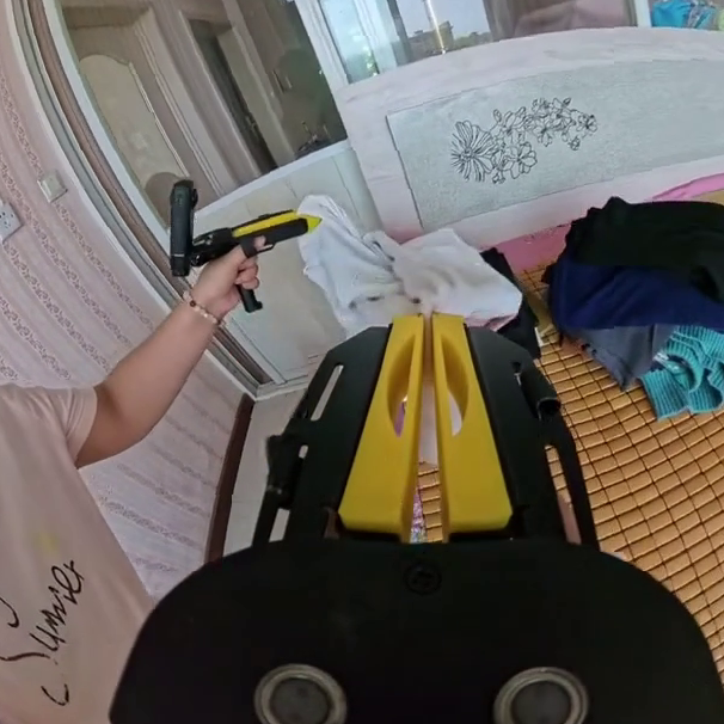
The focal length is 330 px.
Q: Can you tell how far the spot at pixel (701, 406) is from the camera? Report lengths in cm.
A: Approximately 34.3 cm.
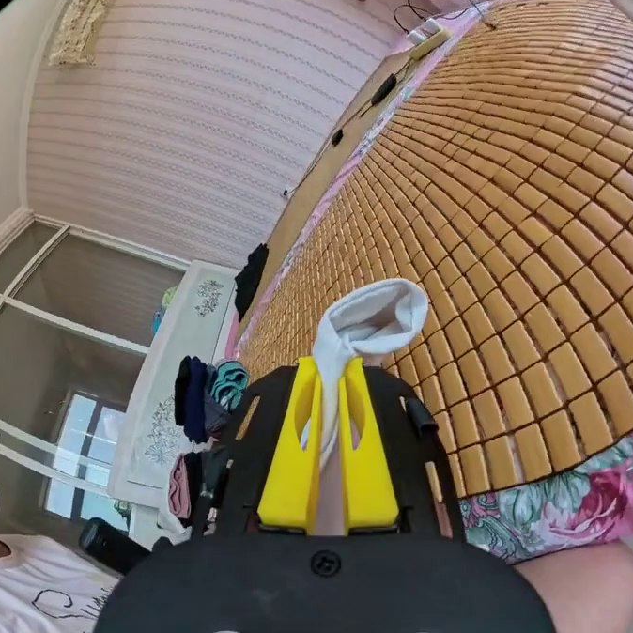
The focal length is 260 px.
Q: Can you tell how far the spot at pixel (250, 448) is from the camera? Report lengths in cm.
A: Approximately 7.0 cm.
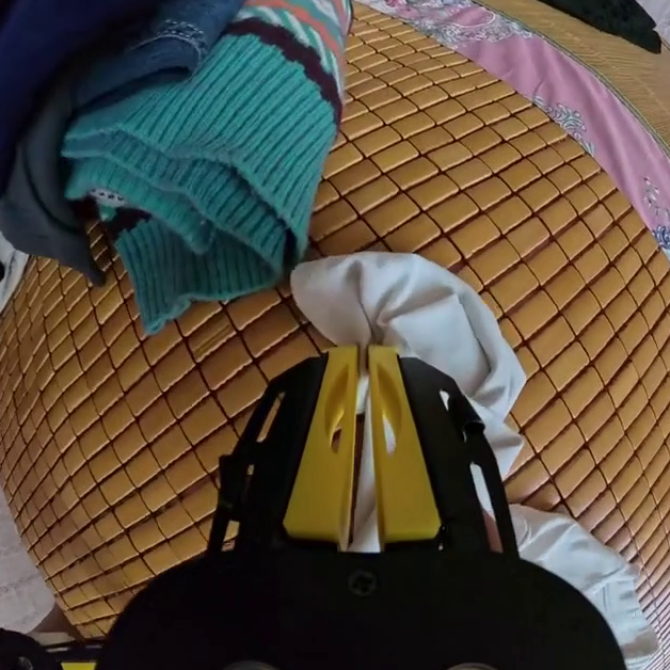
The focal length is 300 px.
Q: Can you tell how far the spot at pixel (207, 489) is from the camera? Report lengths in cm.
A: Approximately 19.3 cm.
